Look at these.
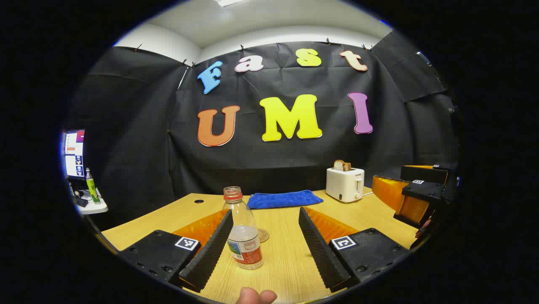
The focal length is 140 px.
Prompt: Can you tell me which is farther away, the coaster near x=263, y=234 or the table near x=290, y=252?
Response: the coaster

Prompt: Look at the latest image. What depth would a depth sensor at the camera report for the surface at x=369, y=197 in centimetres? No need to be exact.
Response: ~49 centimetres

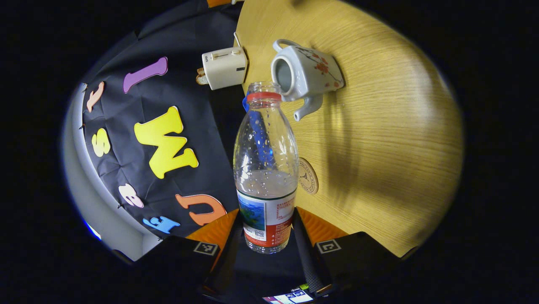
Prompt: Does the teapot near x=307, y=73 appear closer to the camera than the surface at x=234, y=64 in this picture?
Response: yes

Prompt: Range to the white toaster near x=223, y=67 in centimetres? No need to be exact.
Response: ~33 centimetres

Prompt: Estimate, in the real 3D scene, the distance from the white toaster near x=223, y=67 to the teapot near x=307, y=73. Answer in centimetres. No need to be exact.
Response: ~39 centimetres

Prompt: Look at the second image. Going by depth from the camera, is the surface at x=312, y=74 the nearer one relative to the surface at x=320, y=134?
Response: yes

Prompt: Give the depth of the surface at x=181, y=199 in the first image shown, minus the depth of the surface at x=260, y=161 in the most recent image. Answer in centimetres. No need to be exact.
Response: 51 centimetres

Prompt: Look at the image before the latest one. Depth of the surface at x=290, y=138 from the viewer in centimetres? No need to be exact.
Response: ~75 centimetres

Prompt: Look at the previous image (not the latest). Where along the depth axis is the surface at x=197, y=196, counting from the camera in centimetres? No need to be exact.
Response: ~68 centimetres

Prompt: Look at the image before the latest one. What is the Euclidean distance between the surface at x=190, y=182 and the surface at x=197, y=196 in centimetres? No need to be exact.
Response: ~15 centimetres

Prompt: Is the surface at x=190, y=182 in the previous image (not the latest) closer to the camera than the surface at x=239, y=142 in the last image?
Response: no

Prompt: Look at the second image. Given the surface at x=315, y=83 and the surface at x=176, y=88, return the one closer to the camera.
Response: the surface at x=315, y=83

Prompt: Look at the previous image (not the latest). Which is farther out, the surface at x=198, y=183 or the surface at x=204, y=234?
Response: the surface at x=198, y=183

